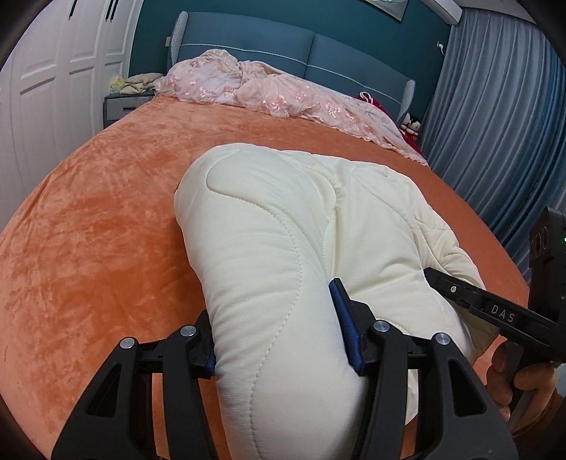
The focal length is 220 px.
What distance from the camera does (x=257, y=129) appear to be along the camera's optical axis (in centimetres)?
72.2

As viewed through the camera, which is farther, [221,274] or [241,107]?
[241,107]

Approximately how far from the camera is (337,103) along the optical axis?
3.546ft

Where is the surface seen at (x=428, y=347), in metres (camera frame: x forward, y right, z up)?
(0.062, 0.058, -0.047)

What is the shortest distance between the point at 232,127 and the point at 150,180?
430 mm

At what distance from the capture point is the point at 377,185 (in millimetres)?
224

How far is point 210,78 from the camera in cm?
87.2

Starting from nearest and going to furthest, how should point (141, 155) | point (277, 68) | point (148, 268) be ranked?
point (148, 268), point (141, 155), point (277, 68)

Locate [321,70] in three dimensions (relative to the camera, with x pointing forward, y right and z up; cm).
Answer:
(122.6, 28.0, 113.9)

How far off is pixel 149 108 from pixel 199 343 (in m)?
0.970

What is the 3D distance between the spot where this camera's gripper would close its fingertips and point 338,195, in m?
0.106

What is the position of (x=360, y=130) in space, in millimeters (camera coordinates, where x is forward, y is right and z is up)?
(1120, 458, 587)

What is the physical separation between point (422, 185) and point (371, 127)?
1.682 feet

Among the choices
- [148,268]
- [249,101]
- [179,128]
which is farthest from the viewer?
[249,101]

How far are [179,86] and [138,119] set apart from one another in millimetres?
434

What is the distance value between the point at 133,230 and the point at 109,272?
0.079 meters

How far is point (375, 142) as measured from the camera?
1132mm

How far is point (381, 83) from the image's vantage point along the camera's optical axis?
4.350 ft

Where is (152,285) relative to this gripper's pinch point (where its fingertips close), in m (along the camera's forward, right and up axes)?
(0.087, -0.152, -0.030)

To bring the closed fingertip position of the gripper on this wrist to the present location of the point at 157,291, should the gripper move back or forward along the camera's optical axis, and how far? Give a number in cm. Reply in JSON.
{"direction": "forward", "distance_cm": 8.5}

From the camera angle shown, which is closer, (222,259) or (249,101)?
(222,259)

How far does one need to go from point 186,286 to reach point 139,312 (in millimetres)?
68

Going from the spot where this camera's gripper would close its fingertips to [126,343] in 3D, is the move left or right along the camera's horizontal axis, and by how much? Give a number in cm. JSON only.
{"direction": "left", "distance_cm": 6.1}

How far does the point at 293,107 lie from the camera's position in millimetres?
968

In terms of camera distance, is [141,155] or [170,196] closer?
[170,196]

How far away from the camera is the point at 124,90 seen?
3.125ft

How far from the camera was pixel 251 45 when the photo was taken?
3.405 feet
